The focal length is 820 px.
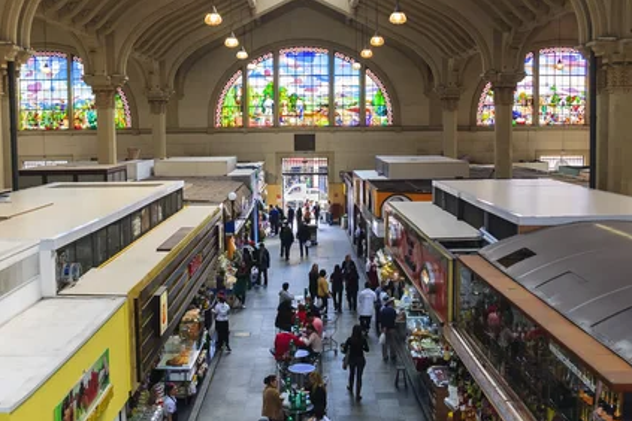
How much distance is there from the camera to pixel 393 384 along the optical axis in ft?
34.7

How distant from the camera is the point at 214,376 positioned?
10.9m

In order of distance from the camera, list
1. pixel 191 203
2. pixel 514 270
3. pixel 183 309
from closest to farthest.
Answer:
pixel 514 270
pixel 183 309
pixel 191 203

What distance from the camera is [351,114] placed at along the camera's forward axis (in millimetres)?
27701

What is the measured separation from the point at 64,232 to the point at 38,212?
1.67 meters

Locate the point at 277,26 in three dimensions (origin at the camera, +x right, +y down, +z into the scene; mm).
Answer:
(-1280, -6077, 26881)

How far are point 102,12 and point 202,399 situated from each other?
10550 mm

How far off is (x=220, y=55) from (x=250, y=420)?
19.7 meters

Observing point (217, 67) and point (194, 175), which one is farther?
point (217, 67)

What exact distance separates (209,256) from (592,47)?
592cm

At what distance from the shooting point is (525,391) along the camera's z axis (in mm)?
5106

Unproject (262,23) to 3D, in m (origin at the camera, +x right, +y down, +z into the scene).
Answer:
(-1.76, -6.14, 26.72)

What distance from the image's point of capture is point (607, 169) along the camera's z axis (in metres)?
11.2

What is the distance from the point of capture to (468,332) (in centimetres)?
693

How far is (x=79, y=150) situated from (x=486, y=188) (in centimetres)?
1982

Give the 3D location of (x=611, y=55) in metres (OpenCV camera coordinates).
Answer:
(3.96, -2.07, 10.93)

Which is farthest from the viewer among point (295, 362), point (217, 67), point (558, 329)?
point (217, 67)

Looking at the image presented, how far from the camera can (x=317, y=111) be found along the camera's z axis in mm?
27638

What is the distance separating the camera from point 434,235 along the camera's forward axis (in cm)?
889

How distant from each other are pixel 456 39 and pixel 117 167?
1095cm

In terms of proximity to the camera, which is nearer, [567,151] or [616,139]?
[616,139]

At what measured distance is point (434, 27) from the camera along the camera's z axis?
2268 centimetres

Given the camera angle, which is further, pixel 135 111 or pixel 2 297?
pixel 135 111
